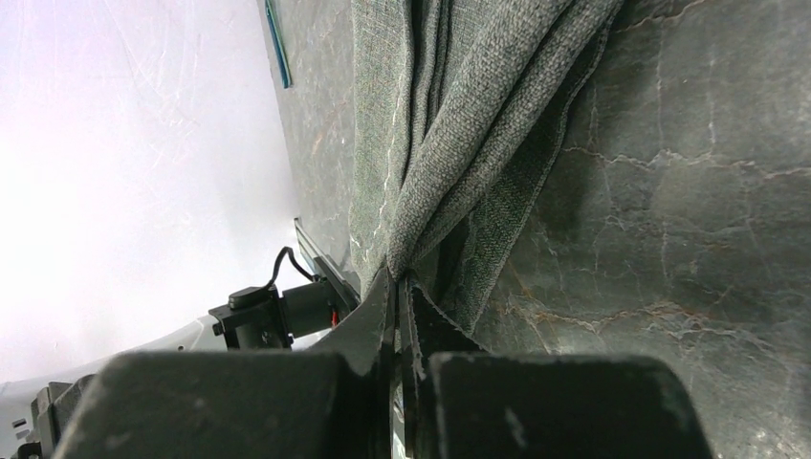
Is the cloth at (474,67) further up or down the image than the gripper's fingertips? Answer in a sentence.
The cloth at (474,67) is further up in the image.
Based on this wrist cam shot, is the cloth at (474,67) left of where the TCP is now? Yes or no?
No.
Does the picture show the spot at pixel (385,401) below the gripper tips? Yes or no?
Yes.
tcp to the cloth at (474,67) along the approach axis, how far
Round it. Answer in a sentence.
The forward offset of the cloth at (474,67) from the gripper's fingertips along the gripper's axis is 2 centimeters.
